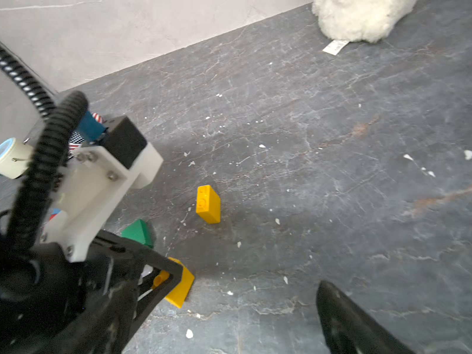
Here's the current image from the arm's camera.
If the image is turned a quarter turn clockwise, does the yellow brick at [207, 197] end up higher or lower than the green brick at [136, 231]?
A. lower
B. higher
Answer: A. lower
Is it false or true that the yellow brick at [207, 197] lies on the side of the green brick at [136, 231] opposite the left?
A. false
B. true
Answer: B. true
